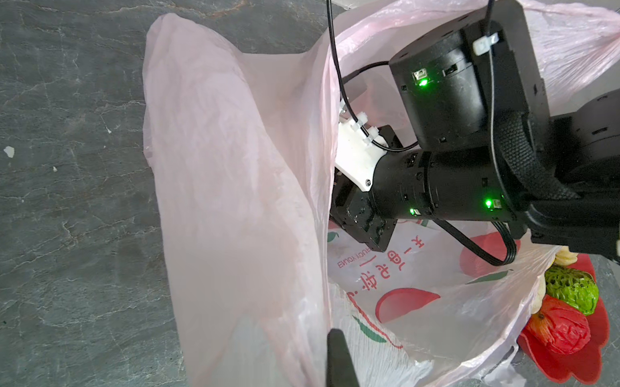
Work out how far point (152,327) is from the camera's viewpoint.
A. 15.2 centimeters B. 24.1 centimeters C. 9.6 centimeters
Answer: B. 24.1 centimeters
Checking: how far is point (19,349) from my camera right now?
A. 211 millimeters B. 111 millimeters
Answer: A. 211 millimeters
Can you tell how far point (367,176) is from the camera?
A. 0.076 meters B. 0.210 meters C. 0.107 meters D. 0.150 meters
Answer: B. 0.210 meters
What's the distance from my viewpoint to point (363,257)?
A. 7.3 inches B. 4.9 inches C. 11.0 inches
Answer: C. 11.0 inches
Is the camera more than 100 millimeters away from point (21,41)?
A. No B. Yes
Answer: B. Yes
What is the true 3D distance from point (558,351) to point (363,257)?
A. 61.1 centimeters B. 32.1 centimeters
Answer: B. 32.1 centimeters
